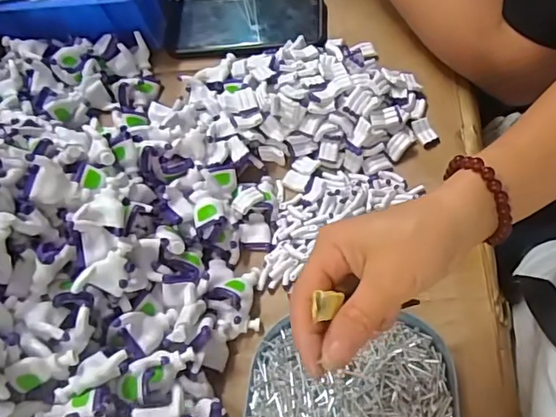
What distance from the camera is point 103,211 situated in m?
0.40

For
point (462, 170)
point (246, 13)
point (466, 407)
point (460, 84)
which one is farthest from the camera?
point (246, 13)

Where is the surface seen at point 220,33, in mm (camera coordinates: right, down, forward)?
(-58, -185, 560)

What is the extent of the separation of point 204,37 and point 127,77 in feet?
0.29

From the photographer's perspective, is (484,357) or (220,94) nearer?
(484,357)

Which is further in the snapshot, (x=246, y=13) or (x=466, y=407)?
(x=246, y=13)

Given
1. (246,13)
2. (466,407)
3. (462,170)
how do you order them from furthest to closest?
1. (246,13)
2. (466,407)
3. (462,170)

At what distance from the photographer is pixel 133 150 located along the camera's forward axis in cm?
45.0

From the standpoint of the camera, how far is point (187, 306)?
394 millimetres

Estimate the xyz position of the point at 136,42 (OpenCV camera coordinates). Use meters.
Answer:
(-0.144, -0.174, 0.565)

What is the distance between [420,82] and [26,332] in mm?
385

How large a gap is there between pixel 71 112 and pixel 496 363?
1.476ft

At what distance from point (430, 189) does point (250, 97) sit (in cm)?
17.9

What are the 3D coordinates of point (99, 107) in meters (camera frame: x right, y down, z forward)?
(-0.178, -0.104, 0.556)

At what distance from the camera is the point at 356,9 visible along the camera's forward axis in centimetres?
54.8

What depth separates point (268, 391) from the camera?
0.36m

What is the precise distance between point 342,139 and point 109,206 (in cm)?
20.0

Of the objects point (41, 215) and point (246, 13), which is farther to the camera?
point (246, 13)

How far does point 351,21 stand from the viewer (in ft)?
1.78

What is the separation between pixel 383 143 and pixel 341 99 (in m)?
0.06

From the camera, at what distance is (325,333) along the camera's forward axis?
10.42 inches

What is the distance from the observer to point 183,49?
565mm

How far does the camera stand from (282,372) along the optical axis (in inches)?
14.46
